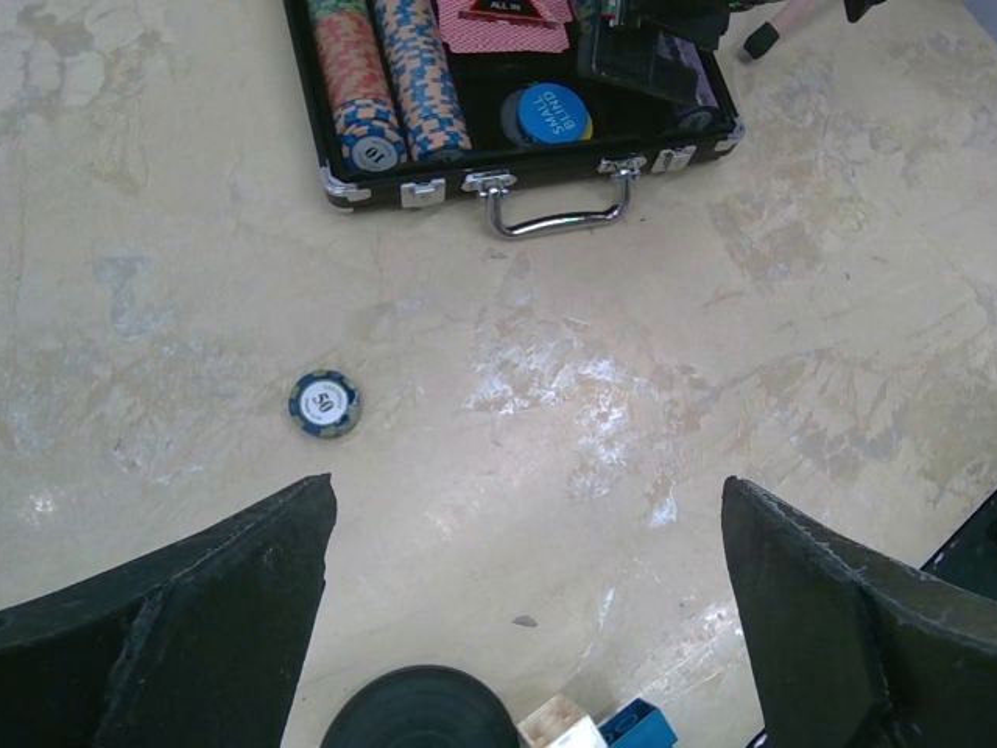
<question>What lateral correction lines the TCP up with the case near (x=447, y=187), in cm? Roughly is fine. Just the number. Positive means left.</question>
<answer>7</answer>
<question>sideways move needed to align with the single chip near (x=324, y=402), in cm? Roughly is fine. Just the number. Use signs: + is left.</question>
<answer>13</answer>
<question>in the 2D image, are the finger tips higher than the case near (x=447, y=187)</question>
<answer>no</answer>
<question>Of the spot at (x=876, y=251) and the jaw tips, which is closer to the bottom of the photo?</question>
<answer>the jaw tips</answer>
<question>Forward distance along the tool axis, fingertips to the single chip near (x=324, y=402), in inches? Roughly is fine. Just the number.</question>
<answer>7</answer>
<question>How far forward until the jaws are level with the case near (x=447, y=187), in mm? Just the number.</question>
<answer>301</answer>
